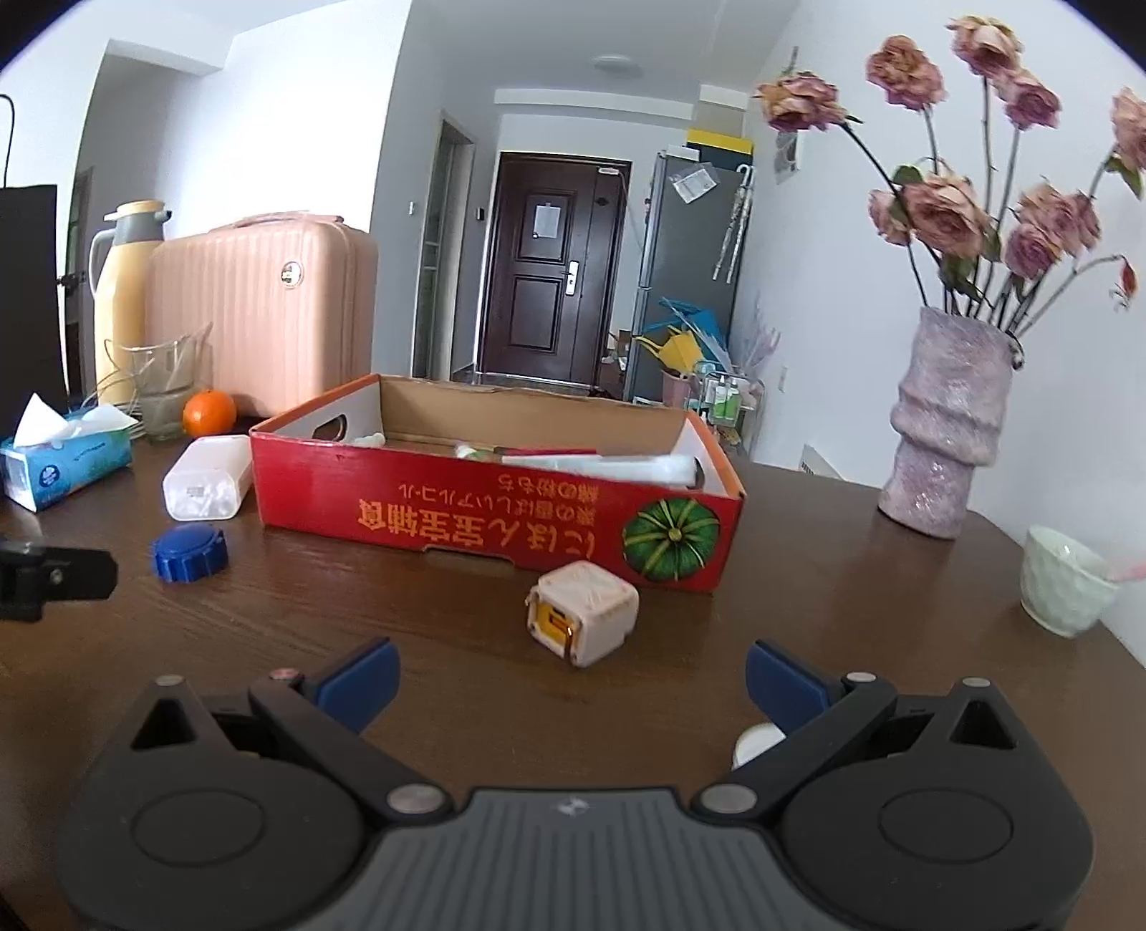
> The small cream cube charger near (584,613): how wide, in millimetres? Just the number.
55
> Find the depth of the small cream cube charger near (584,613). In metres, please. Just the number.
0.250
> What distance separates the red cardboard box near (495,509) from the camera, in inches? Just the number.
12.6
